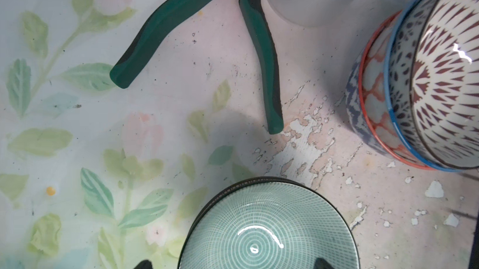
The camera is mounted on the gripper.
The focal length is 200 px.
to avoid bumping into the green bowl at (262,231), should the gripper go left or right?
Left
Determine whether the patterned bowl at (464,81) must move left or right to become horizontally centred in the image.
Left
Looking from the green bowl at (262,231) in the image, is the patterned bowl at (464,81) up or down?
Up
